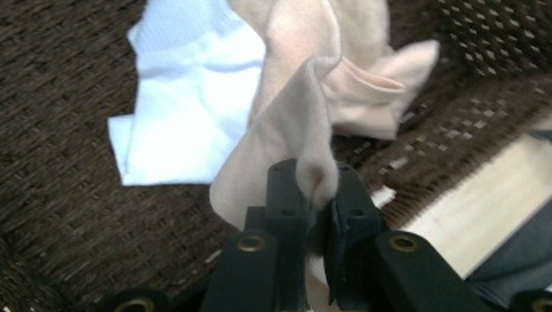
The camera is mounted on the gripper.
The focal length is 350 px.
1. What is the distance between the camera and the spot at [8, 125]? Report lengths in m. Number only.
0.227
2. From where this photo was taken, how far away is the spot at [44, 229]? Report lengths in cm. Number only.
23.5
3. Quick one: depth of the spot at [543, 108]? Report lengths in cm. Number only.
20.5
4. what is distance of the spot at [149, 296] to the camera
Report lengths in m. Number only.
0.059
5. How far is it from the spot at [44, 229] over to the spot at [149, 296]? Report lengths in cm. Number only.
22.4
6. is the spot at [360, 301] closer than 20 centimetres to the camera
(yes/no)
Yes.
